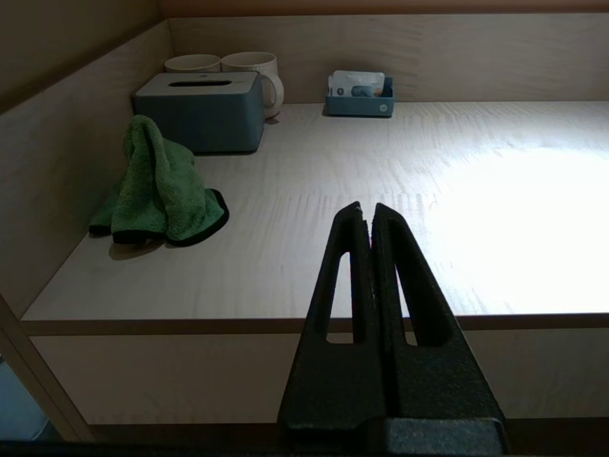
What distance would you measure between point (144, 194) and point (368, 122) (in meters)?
0.40

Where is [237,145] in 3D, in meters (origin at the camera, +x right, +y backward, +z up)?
(-0.094, -0.605, 0.118)

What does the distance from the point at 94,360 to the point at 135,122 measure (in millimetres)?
240

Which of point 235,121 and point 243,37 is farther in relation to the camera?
point 243,37

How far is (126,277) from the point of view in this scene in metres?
0.41

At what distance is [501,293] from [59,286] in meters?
0.41

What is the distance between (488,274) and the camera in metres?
0.39

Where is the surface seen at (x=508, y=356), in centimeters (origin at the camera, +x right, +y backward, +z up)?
(18.8, -37.4, -11.8)

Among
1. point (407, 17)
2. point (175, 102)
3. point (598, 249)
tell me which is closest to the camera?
point (598, 249)

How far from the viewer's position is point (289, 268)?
413 millimetres

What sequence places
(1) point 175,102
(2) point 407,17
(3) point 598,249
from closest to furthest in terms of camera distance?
1. (3) point 598,249
2. (1) point 175,102
3. (2) point 407,17

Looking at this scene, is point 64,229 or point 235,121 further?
point 235,121

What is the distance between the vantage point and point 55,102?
0.42 meters

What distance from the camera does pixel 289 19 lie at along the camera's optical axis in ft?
2.29

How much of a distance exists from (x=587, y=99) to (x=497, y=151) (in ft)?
1.03

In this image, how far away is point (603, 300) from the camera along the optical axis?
0.35 m

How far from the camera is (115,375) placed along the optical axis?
0.41 m

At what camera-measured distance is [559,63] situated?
0.71 m

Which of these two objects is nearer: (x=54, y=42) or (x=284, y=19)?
(x=54, y=42)

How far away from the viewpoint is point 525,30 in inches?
26.96

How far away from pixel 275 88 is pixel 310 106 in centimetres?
11.9

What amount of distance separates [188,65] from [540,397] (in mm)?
677

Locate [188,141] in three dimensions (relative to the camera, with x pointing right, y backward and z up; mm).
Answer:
(-162, -605, 123)
